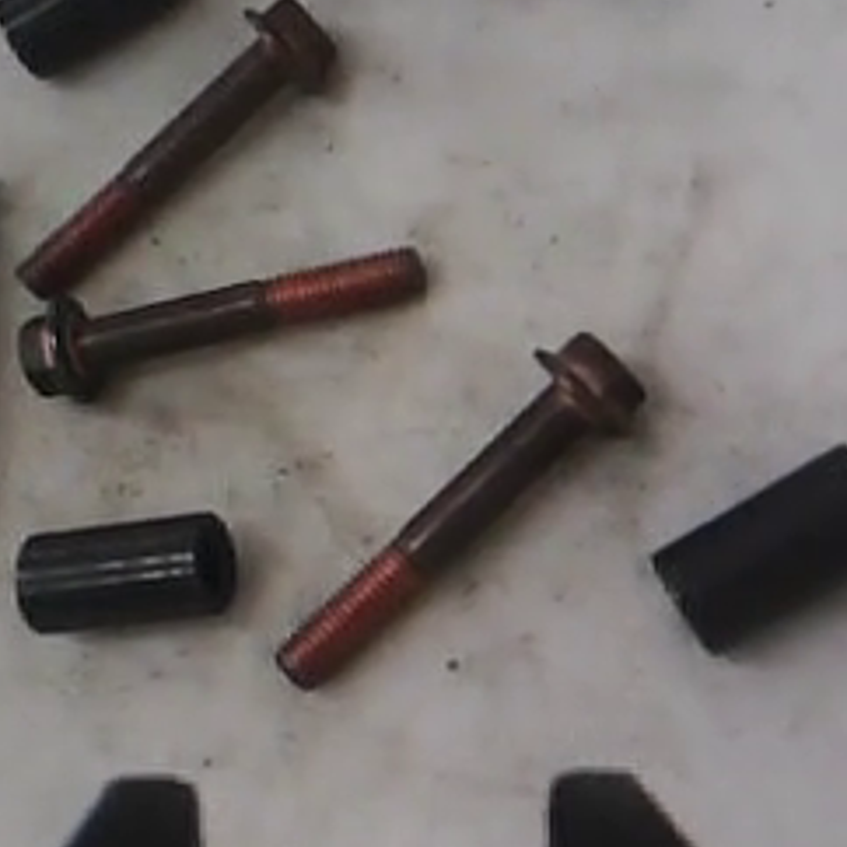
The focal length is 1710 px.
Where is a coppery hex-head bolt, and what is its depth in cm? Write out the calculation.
Location: (593, 397)
Edges: (291, 637), (620, 360)
Size in the image = sqrt((620 - 291)**2 + (637 - 360)**2) = 430 px
Physical size ~ 7.1 cm
Depth = focal length * physical size / size in the image = 1710 * 7.1 / 430 = 28.2 cm
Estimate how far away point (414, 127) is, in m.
0.318
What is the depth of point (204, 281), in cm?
32.2
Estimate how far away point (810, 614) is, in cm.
26.2
